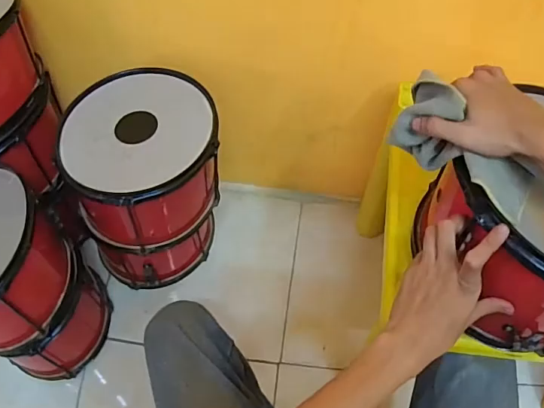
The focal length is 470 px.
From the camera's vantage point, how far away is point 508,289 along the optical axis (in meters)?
0.416

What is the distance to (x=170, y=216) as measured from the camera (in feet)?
2.569

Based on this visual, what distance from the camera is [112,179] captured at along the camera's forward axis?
65.3 centimetres

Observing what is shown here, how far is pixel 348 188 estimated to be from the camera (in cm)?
105.6

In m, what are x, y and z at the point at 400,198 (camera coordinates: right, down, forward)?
(0.169, -0.009, 0.598)

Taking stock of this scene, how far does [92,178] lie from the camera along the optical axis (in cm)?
65.4

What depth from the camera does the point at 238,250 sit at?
3.337 feet

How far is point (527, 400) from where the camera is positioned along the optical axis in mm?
786

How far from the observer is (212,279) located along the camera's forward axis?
1001 millimetres

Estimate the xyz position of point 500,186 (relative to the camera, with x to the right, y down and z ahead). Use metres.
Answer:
(0.197, -0.021, 0.370)

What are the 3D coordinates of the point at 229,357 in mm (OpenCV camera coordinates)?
(-59, 198, 585)

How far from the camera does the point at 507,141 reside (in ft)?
1.164
